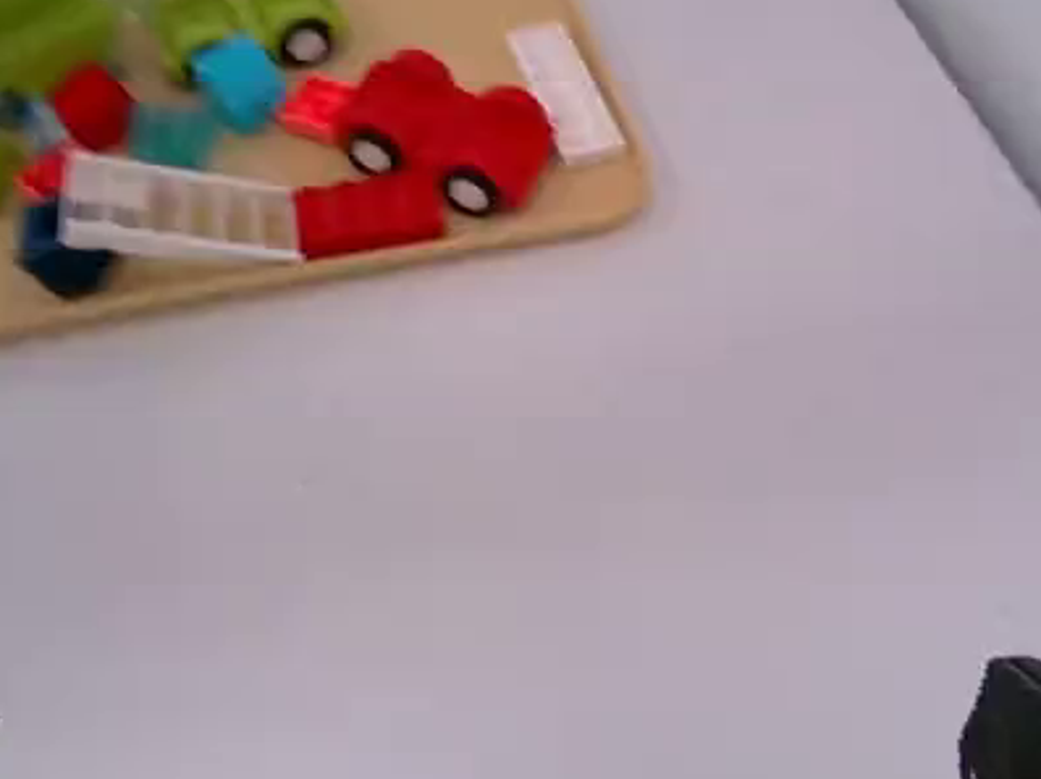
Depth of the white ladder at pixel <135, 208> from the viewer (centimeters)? 44.0
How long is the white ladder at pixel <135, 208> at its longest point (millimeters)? 97
